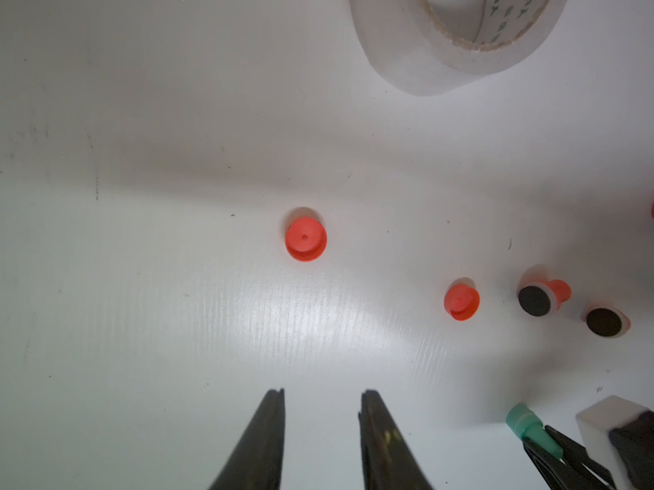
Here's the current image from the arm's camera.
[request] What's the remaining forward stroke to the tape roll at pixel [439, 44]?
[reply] 0.086 m.
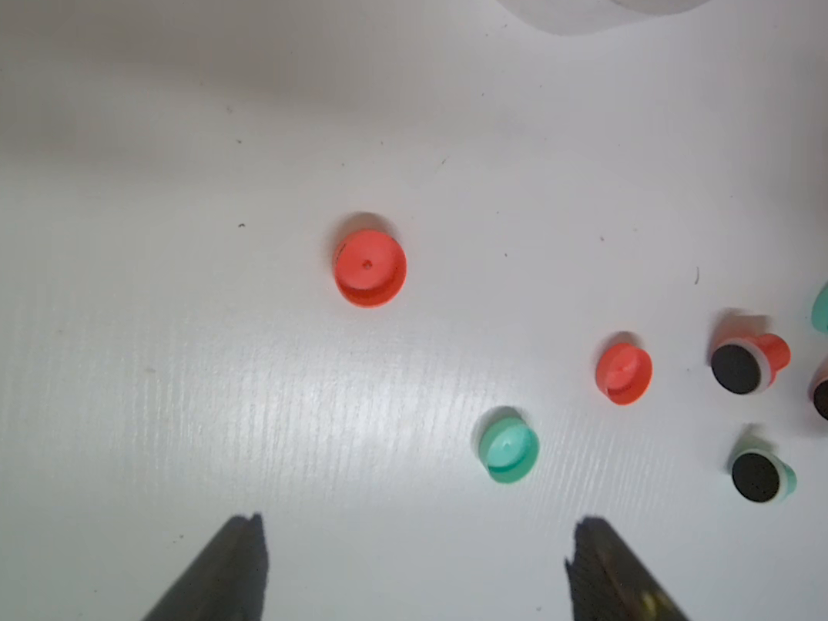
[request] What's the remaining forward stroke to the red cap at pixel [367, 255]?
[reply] 0.104 m.
